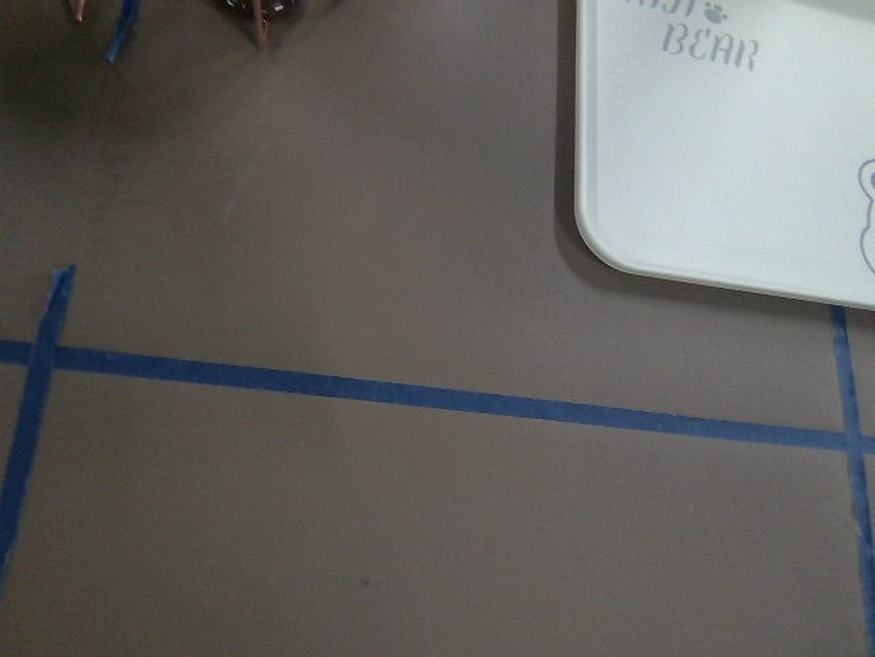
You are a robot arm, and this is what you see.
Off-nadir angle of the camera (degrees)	19
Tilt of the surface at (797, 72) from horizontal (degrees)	1
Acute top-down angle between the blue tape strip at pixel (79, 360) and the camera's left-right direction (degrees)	4
